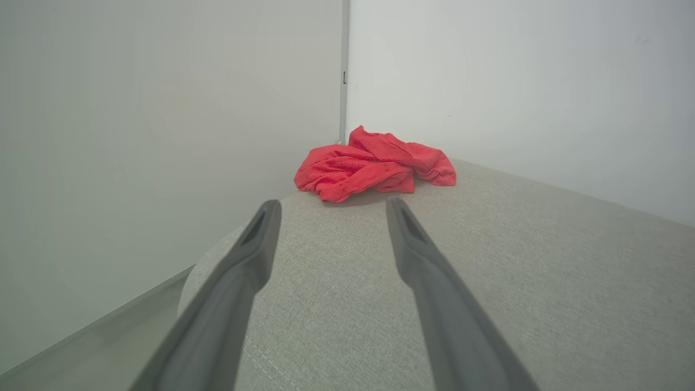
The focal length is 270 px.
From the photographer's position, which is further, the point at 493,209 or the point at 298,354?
the point at 493,209

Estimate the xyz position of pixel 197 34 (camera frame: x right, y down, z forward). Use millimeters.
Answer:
(-267, -275, 466)

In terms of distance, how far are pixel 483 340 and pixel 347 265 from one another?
0.24 metres

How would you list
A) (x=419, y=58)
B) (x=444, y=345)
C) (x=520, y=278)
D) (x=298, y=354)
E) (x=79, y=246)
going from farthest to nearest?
(x=419, y=58)
(x=79, y=246)
(x=520, y=278)
(x=298, y=354)
(x=444, y=345)

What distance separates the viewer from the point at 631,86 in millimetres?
478

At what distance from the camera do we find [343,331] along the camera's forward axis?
9.09 inches

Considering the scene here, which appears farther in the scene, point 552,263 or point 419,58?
point 419,58

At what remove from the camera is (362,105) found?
864mm

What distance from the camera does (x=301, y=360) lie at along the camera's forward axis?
21.9 cm

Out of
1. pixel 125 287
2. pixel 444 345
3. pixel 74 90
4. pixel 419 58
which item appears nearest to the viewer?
pixel 444 345

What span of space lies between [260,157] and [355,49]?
44.5 cm

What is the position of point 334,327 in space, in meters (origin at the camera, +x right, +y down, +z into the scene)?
(-0.010, 0.125, 0.235)

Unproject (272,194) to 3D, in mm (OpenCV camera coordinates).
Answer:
(-204, 21, 744)

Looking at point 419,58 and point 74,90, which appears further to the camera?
point 419,58

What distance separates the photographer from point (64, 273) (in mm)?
401

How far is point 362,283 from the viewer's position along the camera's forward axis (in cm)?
26.7

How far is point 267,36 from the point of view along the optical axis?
0.58 metres

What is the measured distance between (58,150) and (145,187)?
0.442 ft

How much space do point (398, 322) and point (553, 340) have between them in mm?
127

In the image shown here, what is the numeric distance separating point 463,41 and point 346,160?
47.9 cm

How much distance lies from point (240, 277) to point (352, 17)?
34.39 inches

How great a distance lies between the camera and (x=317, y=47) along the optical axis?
2.334ft

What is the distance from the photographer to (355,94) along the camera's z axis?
0.86 m
